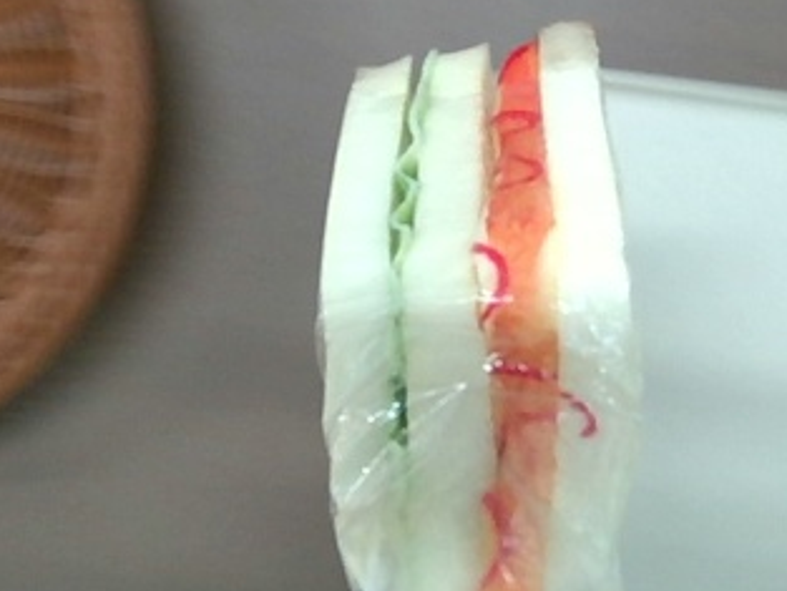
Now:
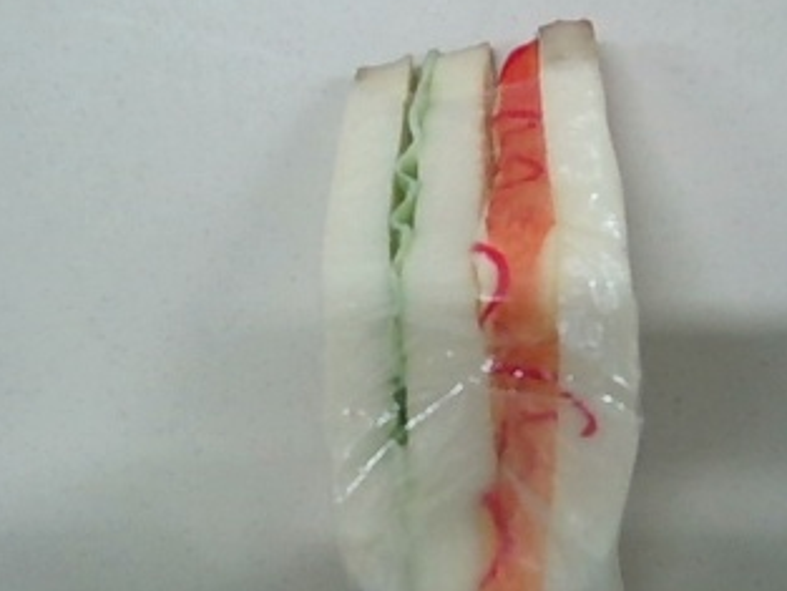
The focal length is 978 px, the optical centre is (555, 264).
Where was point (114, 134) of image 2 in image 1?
[710, 276]
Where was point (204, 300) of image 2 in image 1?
[737, 359]
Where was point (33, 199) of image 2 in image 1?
[666, 302]
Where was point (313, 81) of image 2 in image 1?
out of view
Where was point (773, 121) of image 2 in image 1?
out of view
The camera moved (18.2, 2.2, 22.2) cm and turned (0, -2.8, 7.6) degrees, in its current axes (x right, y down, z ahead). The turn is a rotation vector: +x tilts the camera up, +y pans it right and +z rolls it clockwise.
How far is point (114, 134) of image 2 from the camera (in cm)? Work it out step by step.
Same point in image 1: (710, 276)
Lens distortion: small
Corrected for the turn = (710, 276) rotated by (0, 2.8, -7.6) degrees = (760, 252)
Shift in x = 760 - 114 = 646 px
Pixels from centre = 760 - 555 = 205 px
Depth = (focal length * move right - pixels from centre * move ahead) / shift = (978 * 18.2 - 205 * 22.2) / 646 = (17799.6 - 4551) / 646 = 13248.6 / 646 = 20.5 cm
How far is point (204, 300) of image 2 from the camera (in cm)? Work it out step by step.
Same point in image 1: (737, 359)
Lens distortion: small
Corrected for the turn = (737, 359) rotated by (0, 2.8, -7.6) degrees = (798, 332)
Shift in x = 798 - 204 = 594 px
Pixels from centre = 798 - 555 = 243 px
Depth = (focal length * move right - pixels from centre * move ahead) / shift = (978 * 18.2 - 243 * 22.2) / 594 = (17799.6 - 5394.6) / 594 = 12405 / 594 = 20.9 cm
